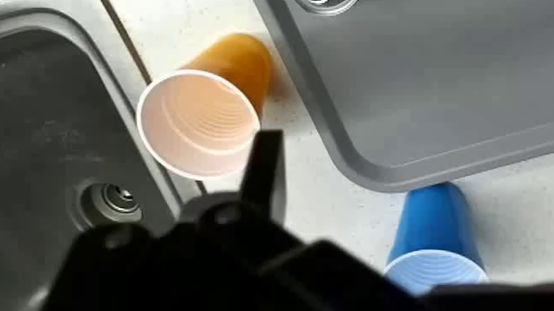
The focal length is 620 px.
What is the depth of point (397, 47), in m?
0.527
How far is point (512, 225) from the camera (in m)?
0.596
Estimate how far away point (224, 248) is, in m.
0.104
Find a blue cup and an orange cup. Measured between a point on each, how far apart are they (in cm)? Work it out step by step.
Blue cup: at (433, 260), depth ≈ 47.5 cm
Orange cup: at (199, 104), depth ≈ 52.2 cm
Offset in the image plane ≈ 22.4 cm
Depth offset = 52.2 - 47.5 = 4.7 cm
Total distance = sqrt(offset in the image plane^2 + depth offset^2) = sqrt(22.4^2 + 4.7^2) = 22.9 cm
